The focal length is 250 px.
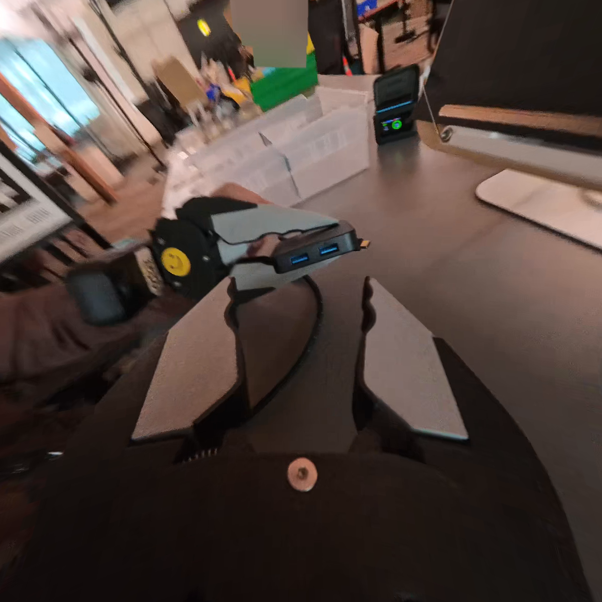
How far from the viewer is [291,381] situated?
228mm

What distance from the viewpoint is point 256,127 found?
0.51 m

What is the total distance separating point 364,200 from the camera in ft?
1.24

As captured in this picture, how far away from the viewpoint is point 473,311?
0.21m

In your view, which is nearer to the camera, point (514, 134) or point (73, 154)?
point (514, 134)

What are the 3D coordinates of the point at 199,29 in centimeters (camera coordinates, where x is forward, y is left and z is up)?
(463.4, 185.5, 498.5)

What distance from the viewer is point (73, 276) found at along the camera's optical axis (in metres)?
0.15

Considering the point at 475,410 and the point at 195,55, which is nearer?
the point at 475,410

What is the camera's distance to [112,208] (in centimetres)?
414.0

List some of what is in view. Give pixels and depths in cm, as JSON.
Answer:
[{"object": "grey desk", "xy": [488, 293], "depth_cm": 21.9}, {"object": "lit screen", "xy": [395, 107], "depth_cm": 42.8}, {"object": "black switch", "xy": [319, 247], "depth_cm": 17.1}]

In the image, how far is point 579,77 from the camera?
0.15 meters

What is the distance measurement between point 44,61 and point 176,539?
288.19 inches

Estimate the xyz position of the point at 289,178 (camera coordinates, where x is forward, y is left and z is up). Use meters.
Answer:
(0.405, 0.018, 0.196)

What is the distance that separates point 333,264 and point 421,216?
0.12m

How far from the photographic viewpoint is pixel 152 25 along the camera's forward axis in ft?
15.11

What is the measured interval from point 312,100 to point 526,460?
632 millimetres

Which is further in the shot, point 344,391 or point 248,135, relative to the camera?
point 248,135

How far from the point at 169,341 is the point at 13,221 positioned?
873mm
